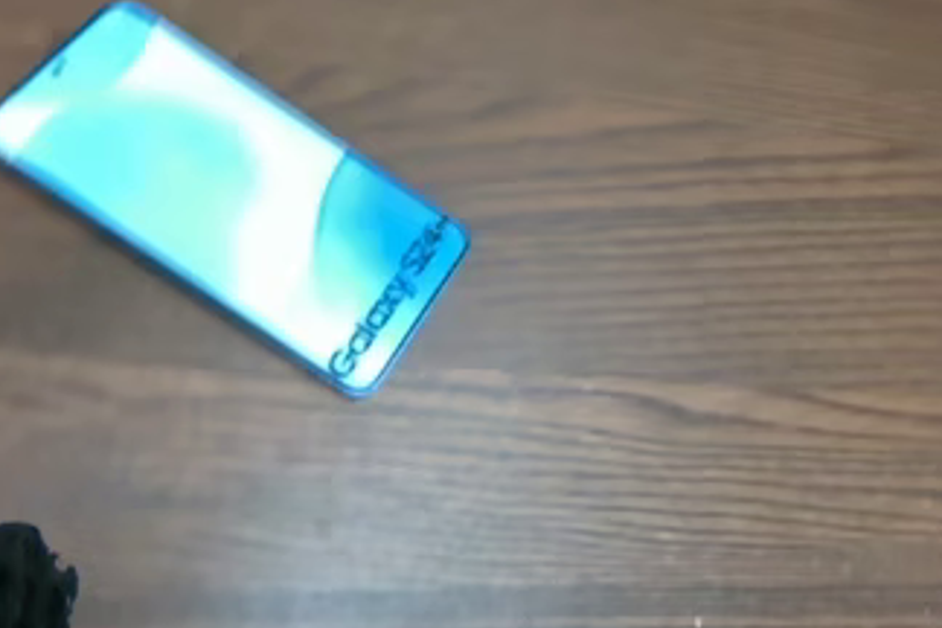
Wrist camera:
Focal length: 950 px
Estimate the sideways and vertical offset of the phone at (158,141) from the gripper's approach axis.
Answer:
Left by 0.125 m, down by 0.040 m
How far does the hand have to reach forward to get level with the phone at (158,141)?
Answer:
0.237 m
